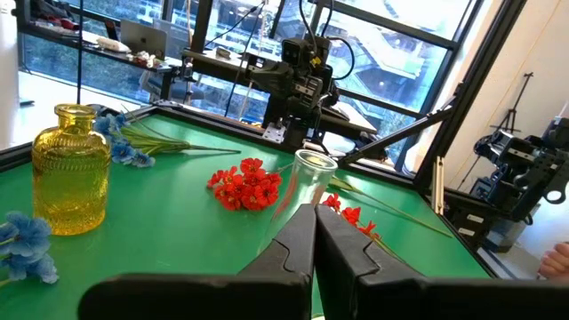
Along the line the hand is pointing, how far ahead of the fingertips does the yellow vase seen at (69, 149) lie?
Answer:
The fingertips would draw level with the yellow vase seen at (69, 149) after a forward move of 17 cm.
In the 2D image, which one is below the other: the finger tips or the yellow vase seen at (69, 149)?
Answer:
The finger tips appear below the yellow vase seen at (69, 149) in the 2D image.
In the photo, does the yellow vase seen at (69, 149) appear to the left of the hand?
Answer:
Yes
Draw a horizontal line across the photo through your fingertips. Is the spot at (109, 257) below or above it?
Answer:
In the photo, the spot at (109, 257) is below the fingertips.
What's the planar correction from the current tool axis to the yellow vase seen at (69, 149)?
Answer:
Aligning the claw with the yellow vase seen at (69, 149) in the end effector's frame takes 22 cm to the left and 3 cm down.
